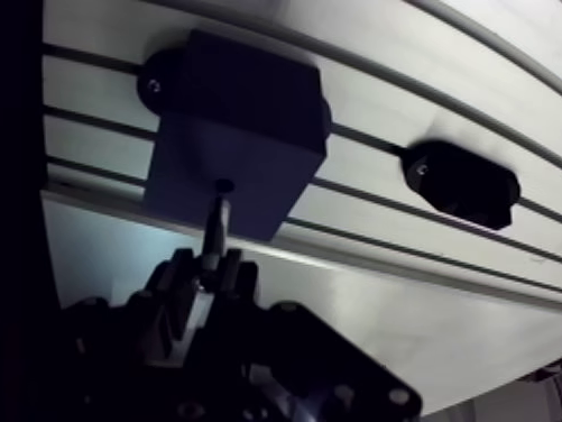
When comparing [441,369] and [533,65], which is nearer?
[533,65]

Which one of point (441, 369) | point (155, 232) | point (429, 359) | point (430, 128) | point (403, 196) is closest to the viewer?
point (430, 128)

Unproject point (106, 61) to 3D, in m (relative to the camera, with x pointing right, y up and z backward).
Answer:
(-0.105, 0.090, -0.231)

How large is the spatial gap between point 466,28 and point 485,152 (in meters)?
0.098

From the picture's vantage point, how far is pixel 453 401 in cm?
80.4

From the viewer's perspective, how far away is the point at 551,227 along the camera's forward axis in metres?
0.340

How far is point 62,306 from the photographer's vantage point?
1.527 ft

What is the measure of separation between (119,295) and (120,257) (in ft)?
0.261

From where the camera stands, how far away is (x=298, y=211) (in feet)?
1.092

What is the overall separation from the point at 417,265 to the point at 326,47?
245mm

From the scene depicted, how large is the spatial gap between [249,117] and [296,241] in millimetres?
193

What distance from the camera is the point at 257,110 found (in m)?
0.191

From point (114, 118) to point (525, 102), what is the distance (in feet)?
0.872

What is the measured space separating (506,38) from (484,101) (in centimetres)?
4.7

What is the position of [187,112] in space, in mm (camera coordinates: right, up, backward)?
(-39, 41, -174)

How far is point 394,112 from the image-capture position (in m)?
0.255

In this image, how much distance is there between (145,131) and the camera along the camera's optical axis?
0.911 ft

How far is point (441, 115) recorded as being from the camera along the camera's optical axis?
25.2 cm

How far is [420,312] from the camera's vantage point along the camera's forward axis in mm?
451

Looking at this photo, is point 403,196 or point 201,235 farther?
point 201,235

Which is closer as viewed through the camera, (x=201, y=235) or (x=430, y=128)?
(x=430, y=128)

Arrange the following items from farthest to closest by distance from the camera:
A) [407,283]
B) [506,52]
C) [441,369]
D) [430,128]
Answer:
[441,369], [407,283], [430,128], [506,52]

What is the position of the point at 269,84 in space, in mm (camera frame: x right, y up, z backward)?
(-6, 62, -206)
